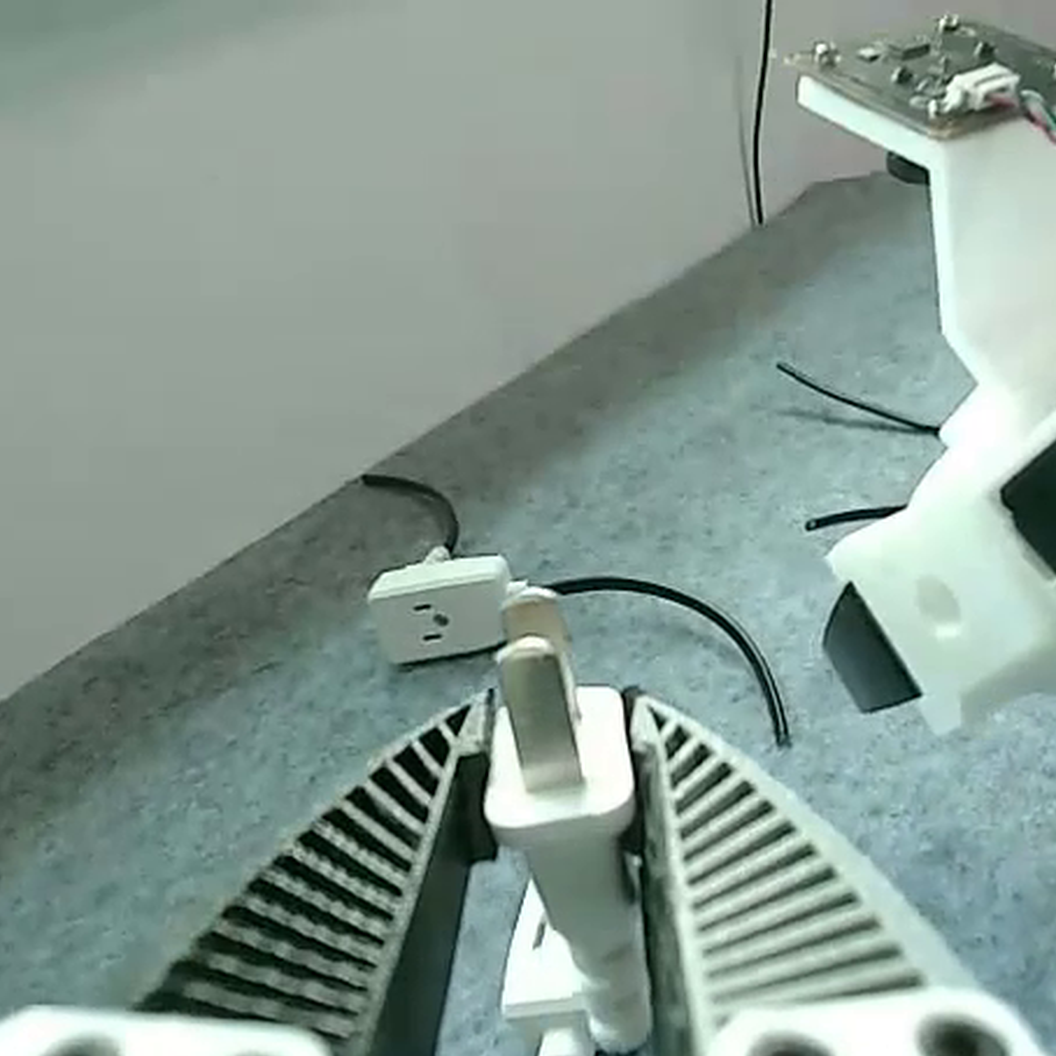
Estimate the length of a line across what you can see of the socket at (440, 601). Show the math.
Actual size ~ 3.5 cm
Edges: (434, 560), (449, 654)
Size in pixels = sqrt((449 - 434)**2 + (654 - 560)**2) = 95 px
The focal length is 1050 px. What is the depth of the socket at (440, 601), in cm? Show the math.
Depth = focal length * actual size / size in pixels = 1050 * 3.5 / 95 = 38.7 cm
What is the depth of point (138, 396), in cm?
45.9
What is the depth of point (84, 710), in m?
0.42
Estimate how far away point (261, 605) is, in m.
0.45
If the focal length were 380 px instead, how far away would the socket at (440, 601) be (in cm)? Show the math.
Depth = focal length * actual size / size in pixels = 380 * 3.5 / 95 = 14.0 cm
